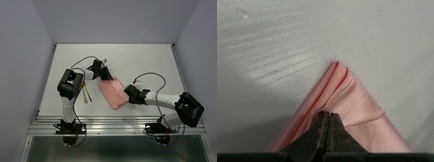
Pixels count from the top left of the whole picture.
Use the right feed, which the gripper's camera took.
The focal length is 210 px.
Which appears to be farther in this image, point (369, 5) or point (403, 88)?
point (403, 88)

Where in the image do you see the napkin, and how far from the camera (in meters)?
[360,103], 0.175 meters

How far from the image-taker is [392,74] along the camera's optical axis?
20.5 cm

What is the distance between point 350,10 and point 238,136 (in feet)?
0.36

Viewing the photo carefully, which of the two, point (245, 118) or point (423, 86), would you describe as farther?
point (423, 86)

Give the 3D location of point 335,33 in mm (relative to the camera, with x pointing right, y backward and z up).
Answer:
(7, -143, 33)

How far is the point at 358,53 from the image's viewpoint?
0.535 feet

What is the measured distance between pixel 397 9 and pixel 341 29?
0.233ft

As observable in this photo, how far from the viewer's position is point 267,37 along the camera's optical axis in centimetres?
11.2

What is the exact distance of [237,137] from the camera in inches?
4.51

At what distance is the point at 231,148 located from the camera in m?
0.11

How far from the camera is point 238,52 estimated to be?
105mm

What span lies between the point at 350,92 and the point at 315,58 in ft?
0.15

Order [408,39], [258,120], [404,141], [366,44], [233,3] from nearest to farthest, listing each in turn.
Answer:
[233,3]
[258,120]
[366,44]
[408,39]
[404,141]

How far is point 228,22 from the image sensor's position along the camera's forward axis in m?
0.10

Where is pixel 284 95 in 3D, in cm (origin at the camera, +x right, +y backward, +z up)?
(-2.5, -12.8, -1.0)

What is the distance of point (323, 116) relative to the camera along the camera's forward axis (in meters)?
0.13

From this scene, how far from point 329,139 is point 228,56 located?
0.06m
